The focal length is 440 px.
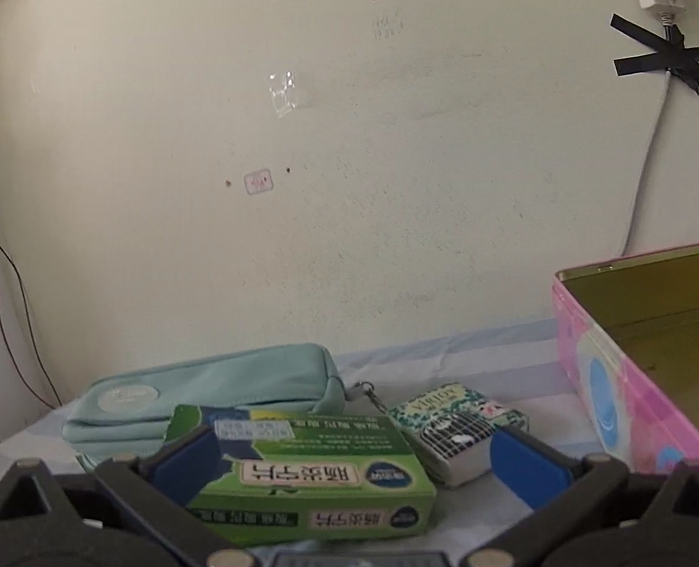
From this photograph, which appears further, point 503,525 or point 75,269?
point 75,269

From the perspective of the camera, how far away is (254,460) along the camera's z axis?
0.589ft

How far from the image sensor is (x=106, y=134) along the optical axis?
1.700ft

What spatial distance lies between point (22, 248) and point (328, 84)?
58.4 centimetres

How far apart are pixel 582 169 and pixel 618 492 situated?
407 mm

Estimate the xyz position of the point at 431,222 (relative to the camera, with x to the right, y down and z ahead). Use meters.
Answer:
(0.084, -0.064, 0.450)

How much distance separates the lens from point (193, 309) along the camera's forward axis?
545 mm

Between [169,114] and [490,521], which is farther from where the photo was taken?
[169,114]

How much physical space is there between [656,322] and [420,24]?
364 mm

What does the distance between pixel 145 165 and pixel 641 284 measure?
562 mm

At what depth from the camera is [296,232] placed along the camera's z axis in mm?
487

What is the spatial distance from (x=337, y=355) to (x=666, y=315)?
35.4cm

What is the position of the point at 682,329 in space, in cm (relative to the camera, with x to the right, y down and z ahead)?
(27.2, 3.0, 28.6)

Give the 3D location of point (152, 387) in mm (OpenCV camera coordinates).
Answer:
(-150, 76, 305)

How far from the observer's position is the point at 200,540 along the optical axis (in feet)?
0.196

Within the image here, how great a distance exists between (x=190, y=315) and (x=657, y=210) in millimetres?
571

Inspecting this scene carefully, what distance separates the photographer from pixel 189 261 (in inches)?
20.90

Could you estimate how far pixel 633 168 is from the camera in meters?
0.380

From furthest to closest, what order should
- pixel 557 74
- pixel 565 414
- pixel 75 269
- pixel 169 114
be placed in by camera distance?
pixel 75 269
pixel 169 114
pixel 557 74
pixel 565 414

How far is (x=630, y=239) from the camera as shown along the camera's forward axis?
39.7 cm

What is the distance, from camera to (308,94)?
44.7 cm

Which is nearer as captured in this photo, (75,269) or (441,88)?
(441,88)

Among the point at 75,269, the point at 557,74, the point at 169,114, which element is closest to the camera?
the point at 557,74
